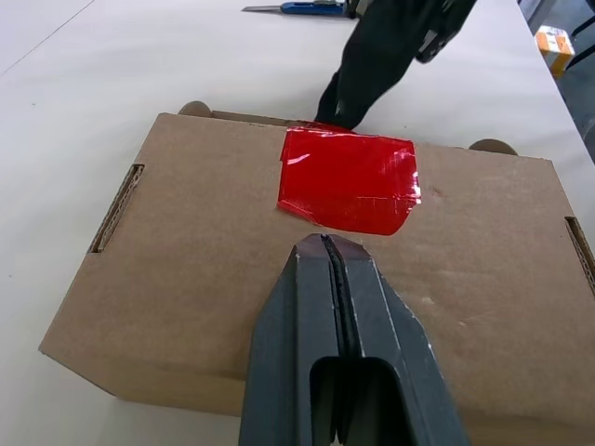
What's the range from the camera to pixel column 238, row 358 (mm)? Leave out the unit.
85
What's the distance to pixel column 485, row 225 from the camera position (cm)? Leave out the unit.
12
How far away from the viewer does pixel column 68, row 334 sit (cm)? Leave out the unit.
9
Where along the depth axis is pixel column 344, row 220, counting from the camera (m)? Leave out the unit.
0.11
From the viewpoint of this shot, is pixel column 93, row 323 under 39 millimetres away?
No.
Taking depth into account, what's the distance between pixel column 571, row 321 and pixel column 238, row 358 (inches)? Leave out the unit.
3
